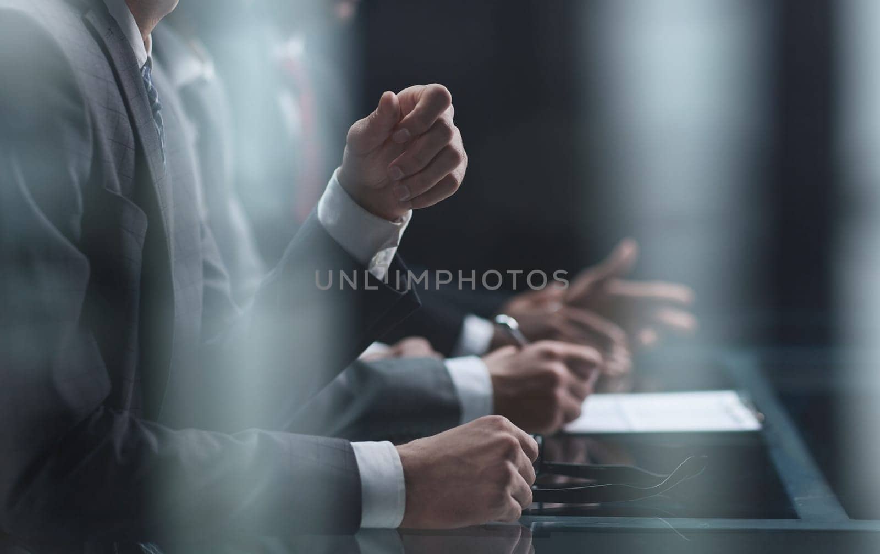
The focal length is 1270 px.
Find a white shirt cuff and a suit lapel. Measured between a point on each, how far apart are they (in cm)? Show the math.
White shirt cuff: at (360, 228), depth ~ 105.7 cm
Suit lapel: at (150, 197), depth ~ 96.3 cm
Gap in the image plane ~ 15.5 cm
Depth gap = 105.7 - 96.3 = 9.4 cm
Distance = sqrt(gap in the image plane**2 + depth gap**2) = sqrt(15.5**2 + 9.4**2) = 18.1 cm
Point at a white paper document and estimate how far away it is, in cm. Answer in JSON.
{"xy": [665, 413], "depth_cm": 128.1}
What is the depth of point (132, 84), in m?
0.956
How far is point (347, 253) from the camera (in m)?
1.069
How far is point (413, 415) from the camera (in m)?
1.176
